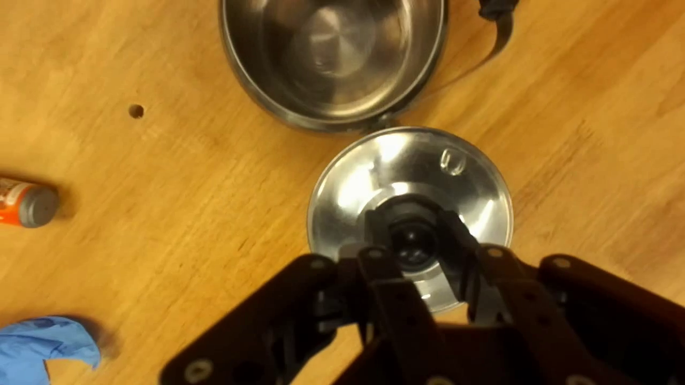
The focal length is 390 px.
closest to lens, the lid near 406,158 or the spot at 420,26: The lid near 406,158
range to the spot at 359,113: 24.3 centimetres
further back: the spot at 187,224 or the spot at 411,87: The spot at 187,224
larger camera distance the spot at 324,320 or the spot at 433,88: The spot at 433,88
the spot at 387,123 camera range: 21.1 centimetres
